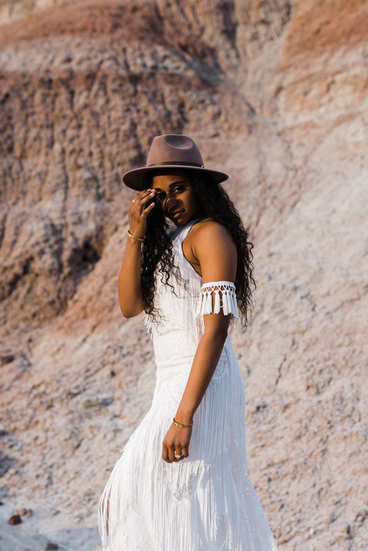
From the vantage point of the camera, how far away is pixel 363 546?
2.79 meters

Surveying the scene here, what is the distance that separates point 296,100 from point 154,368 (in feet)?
27.5

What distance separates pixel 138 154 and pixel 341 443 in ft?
23.6

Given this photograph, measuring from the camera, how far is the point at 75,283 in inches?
294

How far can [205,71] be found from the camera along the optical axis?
11.5 metres

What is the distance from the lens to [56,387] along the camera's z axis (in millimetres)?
5410

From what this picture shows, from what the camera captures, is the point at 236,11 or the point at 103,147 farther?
the point at 236,11

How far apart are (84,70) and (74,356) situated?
6839mm

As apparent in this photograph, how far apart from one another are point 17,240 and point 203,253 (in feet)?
21.8

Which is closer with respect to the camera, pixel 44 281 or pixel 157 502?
pixel 157 502

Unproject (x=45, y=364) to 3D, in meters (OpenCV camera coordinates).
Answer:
(-1.94, 1.25, 6.20)

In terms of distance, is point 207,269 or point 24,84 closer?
point 207,269

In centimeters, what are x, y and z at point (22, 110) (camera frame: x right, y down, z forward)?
(-330, -337, 903)

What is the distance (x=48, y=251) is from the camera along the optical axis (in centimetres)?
754

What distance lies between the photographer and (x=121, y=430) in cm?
452

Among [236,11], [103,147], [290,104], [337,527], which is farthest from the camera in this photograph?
[236,11]

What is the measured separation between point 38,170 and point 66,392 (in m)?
4.98

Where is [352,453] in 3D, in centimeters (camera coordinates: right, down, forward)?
(134, 141, 350)

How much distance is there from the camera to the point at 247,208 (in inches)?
323

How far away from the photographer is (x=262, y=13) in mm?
12883

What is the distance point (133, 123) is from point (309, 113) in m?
4.22

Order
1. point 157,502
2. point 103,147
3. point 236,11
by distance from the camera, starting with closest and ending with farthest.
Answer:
1. point 157,502
2. point 103,147
3. point 236,11

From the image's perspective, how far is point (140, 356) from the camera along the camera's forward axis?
5.54 meters
